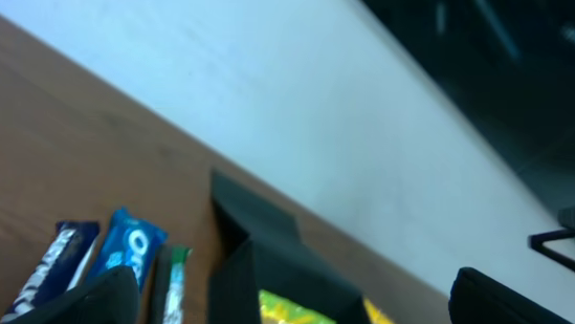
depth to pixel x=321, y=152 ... 0.72 m
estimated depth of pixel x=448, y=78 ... 0.69 m
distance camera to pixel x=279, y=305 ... 0.39 m
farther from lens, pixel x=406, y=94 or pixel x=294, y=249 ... pixel x=406, y=94
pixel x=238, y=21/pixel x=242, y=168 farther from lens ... pixel x=242, y=168
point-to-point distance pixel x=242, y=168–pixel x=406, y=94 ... 0.37 m
